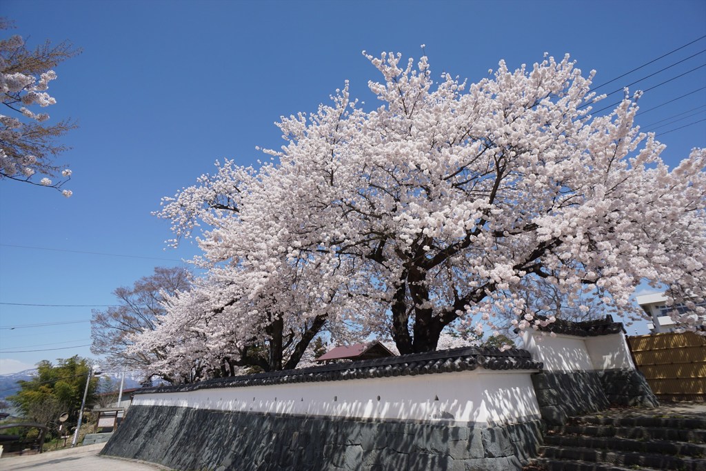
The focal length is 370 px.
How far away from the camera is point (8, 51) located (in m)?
5.86

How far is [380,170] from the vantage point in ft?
32.2

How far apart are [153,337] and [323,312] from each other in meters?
16.0

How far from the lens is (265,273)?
363 inches

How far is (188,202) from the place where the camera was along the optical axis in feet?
55.1

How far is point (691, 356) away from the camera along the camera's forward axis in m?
9.16

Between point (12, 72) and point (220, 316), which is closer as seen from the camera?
point (12, 72)

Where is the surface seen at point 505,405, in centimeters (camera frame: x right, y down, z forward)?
(257, 288, 621)

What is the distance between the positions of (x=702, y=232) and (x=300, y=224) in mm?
10573

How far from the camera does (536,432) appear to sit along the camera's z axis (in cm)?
650

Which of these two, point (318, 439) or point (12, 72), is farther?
point (318, 439)

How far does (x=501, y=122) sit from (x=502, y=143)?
2.12 ft

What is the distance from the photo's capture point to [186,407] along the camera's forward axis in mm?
15094

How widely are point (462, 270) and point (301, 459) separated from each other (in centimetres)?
611

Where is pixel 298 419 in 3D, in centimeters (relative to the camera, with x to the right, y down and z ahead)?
(-132, 443, 882)

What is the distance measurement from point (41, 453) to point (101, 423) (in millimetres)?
6753

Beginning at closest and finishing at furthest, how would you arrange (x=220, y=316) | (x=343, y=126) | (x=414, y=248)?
1. (x=414, y=248)
2. (x=343, y=126)
3. (x=220, y=316)

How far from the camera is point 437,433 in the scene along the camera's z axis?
6.04m

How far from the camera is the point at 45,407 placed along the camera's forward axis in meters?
30.1

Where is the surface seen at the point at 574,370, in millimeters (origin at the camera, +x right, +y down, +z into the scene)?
(4839, 2950, 8008)

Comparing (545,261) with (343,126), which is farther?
(343,126)

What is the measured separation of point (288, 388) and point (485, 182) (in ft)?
24.5

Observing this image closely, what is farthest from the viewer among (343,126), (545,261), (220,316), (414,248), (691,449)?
(220,316)
